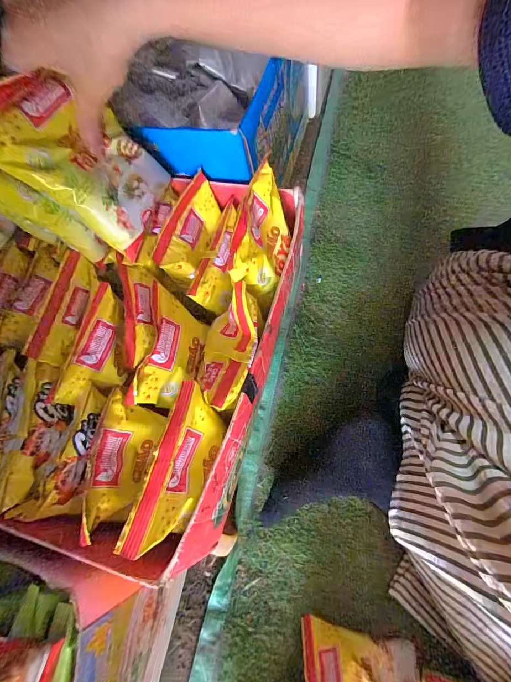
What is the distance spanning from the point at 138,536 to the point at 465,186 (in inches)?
30.34

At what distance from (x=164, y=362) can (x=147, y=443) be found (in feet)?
0.249

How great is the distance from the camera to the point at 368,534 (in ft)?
1.362

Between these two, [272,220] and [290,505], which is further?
[290,505]

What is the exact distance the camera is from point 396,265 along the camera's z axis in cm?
56.4

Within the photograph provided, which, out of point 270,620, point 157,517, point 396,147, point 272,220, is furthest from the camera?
point 396,147

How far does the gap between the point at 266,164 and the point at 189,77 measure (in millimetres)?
191

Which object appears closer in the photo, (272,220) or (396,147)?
(272,220)

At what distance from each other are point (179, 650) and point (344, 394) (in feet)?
1.318

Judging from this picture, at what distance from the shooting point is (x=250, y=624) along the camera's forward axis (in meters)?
0.393

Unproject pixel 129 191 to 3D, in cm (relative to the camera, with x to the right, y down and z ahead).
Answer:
(-11.3, -13.4, 30.1)

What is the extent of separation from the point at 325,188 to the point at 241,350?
51.6 cm

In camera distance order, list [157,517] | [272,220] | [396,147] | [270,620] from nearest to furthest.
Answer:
[157,517]
[272,220]
[270,620]
[396,147]

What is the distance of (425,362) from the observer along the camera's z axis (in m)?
0.299

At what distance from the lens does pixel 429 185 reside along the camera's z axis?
64.2 cm

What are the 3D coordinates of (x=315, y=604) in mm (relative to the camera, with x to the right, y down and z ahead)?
(79, 343, 394)

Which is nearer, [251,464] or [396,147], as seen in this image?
[251,464]

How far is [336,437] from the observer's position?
0.464 meters

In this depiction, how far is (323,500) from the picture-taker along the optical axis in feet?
1.428

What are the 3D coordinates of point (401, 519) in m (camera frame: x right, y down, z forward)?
(0.151, 0.185, 0.313)

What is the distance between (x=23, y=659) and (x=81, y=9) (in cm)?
41.2

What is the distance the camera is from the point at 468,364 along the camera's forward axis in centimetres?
23.5

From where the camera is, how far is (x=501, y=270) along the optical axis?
27.4 centimetres
